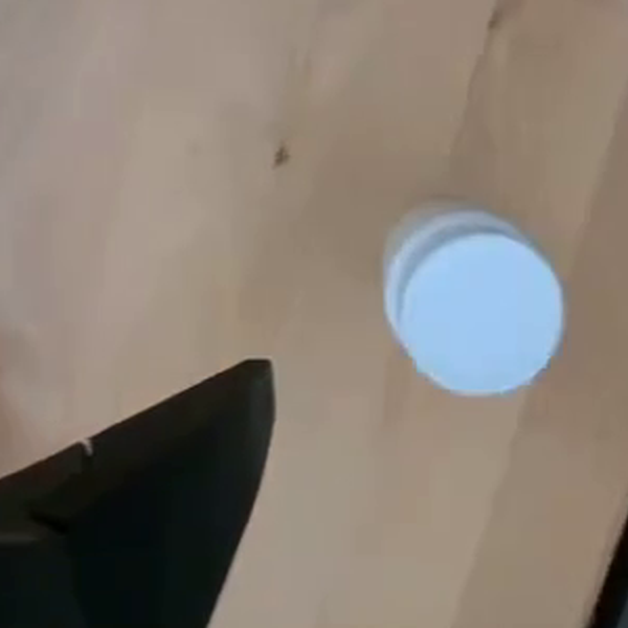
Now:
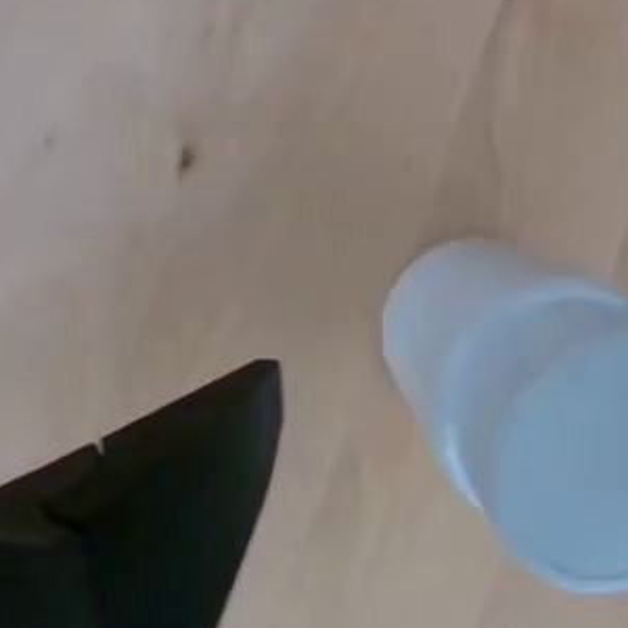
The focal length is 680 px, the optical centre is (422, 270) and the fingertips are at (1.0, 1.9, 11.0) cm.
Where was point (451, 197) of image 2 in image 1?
[459, 177]
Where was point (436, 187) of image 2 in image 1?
[448, 170]
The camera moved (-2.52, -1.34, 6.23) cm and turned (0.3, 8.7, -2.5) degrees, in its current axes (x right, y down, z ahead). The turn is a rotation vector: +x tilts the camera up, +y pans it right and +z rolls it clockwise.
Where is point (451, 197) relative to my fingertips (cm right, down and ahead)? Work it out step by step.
Same point in image 1: (459, 177)
Lens distortion: small
Without the rotation = (459, 177) rotated by (-0.3, -8.7, 2.5) degrees = (360, 180)
Shift in x = 360 - 451 = -91 px
Pixels from centre = 360 - 422 = -62 px
Depth = (focal length * move right - pixels from centre * move ahead) / shift = (680 * (-2.52) - (-62) * 6.23) / (-91) = (-1713.6 - (-386.26)) / (-91) = -1327.34 / (-91) = 14.6 cm
Right of the camera = (x - centre x) * depth / focal length = (451 - 422) * 14.6 / 680 = 0.6 cm
Down from the camera = (y - centre y) * depth / focal length = (197 - 270) * 14.6 / 680 = -1.6 cm
Offset = (right, down, depth) - fingertips = (0.6, -1.6, 14.6) - (1.0, 1.9, 11.0) = (-0.4, -3.5, 3.6) cm
Between the fingers? no
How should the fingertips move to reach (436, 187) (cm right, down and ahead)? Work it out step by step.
Same point in image 1: (448, 170)
Lens distortion: small
Without the rotation = (448, 170) rotated by (-0.3, -8.7, 2.5) degrees = (349, 172)
Shift in x = 349 - 436 = -87 px
Pixels from centre = 349 - 422 = -73 px
Depth = (focal length * move right - pixels from centre * move ahead) / shift = (680 * (-2.52) - (-73) * 6.23) / (-87) = (-1713.6 - (-454.79)) / (-87) = -1258.81 / (-87) = 14.5 cm
Right of the camera = (x - centre x) * depth / focal length = (436 - 422) * 14.5 / 680 = 0.3 cm
Down from the camera = (y - centre y) * depth / focal length = (187 - 270) * 14.5 / 680 = -1.8 cm
Offset = (right, down, depth) - fingertips = (0.3, -1.8, 14.5) - (1.0, 1.9, 11.0) = (-0.7, -3.7, 3.5) cm
Between the fingers? no
